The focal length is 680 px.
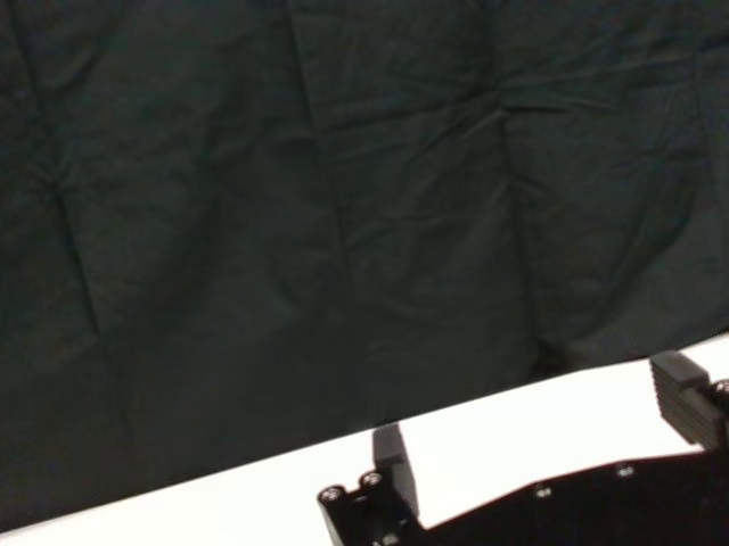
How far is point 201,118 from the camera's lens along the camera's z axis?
20.70 inches

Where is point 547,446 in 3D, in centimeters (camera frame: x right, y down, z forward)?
(12.8, 11.8, 50.5)

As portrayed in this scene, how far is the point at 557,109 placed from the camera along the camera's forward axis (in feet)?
1.957

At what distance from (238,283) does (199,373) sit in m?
0.081

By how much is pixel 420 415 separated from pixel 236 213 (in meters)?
0.247

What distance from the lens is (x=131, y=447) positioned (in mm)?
560

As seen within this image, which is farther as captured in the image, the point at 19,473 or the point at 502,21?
the point at 502,21

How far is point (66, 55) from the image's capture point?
1.635 feet

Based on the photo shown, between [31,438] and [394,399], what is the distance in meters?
0.296

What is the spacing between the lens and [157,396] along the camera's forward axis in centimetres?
55.7

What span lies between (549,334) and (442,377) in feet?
0.379

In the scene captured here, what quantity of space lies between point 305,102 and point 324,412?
0.861ft

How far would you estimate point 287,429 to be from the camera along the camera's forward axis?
594mm

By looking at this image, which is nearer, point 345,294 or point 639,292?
point 345,294

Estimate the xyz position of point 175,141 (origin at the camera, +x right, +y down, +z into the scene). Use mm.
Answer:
(-150, -110, 525)

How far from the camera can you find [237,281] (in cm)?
55.7

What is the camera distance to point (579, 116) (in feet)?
1.963

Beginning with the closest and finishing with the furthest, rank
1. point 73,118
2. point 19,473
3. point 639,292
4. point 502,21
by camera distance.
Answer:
point 73,118, point 19,473, point 502,21, point 639,292

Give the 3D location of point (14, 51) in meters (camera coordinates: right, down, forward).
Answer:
(-0.252, -0.165, 0.486)

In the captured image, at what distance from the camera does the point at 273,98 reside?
0.533 metres

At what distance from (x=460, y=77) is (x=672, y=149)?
8.01 inches

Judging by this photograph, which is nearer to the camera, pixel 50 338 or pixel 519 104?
pixel 50 338

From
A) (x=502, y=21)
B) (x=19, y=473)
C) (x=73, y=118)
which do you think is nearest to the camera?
(x=73, y=118)
